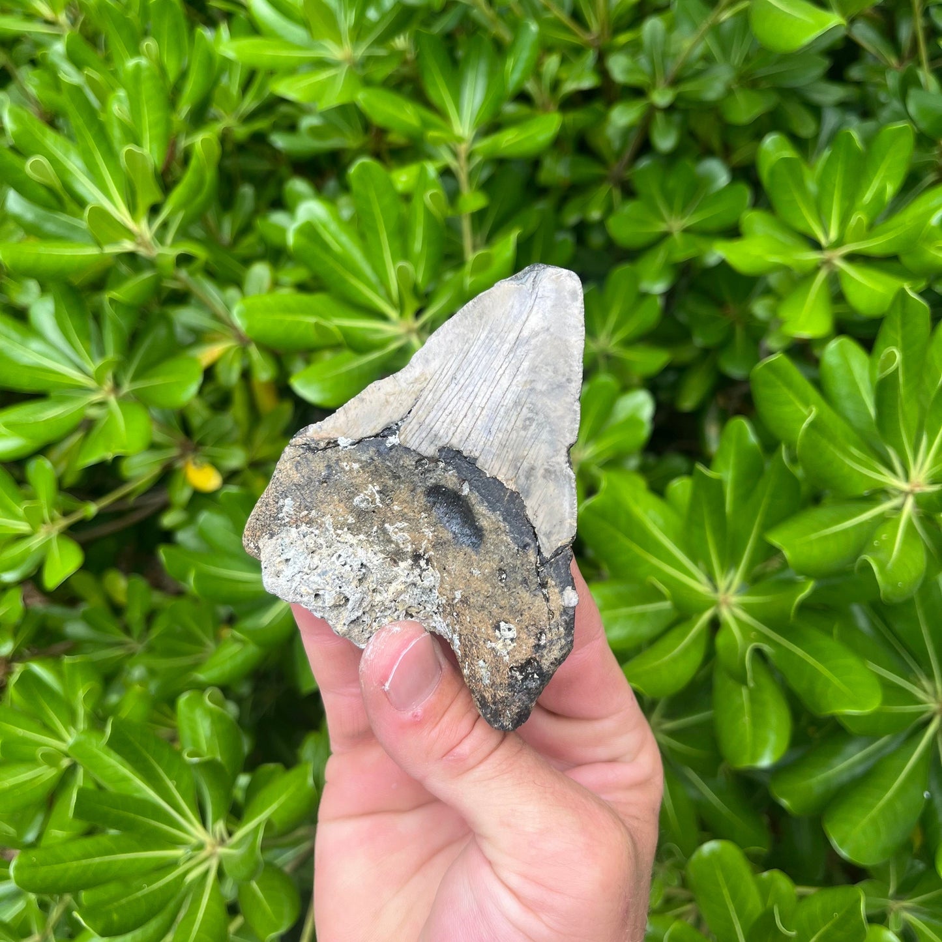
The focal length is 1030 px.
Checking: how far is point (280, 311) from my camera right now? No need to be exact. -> Around 43 cm.
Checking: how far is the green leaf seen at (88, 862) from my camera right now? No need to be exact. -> Around 38 cm.
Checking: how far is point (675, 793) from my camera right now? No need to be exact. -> Around 44 cm.
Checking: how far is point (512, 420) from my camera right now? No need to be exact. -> Around 34 cm.
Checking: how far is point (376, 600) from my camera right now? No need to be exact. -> Around 36 cm.
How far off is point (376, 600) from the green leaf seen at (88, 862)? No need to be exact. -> Around 15 cm.
